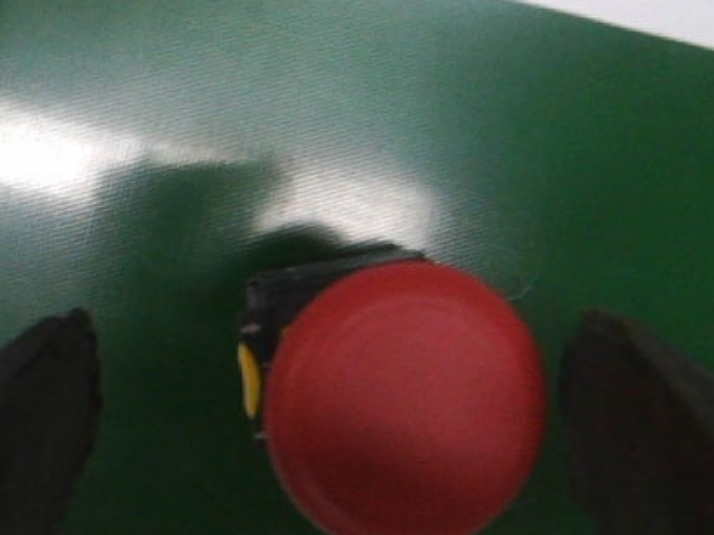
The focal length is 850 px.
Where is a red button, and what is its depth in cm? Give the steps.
Position in the image: (404, 413)
Edge pixels: (274, 364), (537, 451)
Size in pixels = √((537 − 274)² + (451 − 364)²) = 277 px
Physical size ≈ 3.9 cm
Distance = focal length × physical size / size in pixels = 850 × 3.9 / 277 = 12.0 cm
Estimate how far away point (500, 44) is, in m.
0.192
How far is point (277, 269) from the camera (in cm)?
18.5
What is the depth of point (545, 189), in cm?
19.3
